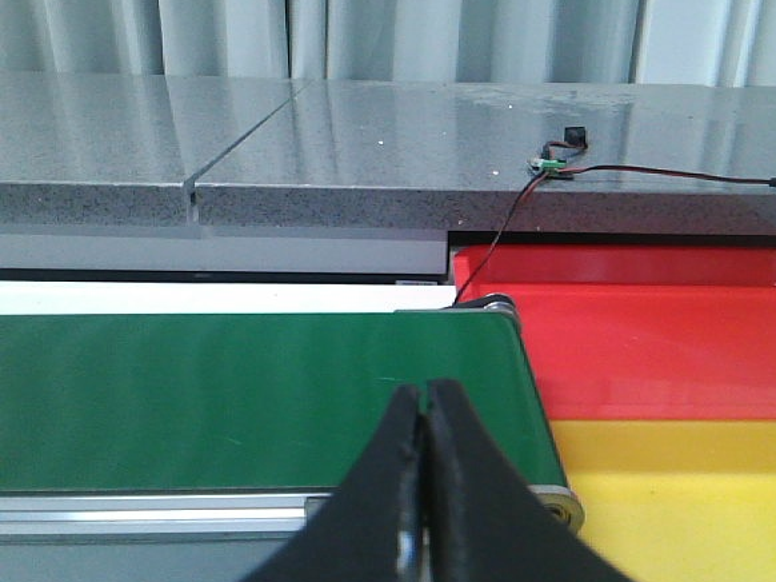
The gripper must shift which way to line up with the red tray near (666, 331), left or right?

right

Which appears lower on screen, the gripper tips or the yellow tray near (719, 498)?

the yellow tray near (719, 498)

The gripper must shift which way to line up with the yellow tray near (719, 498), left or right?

right

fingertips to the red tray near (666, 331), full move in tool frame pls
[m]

0.19 metres right, then 0.17 metres down, then 0.37 metres forward

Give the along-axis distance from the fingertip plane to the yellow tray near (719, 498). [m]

about 0.19 metres

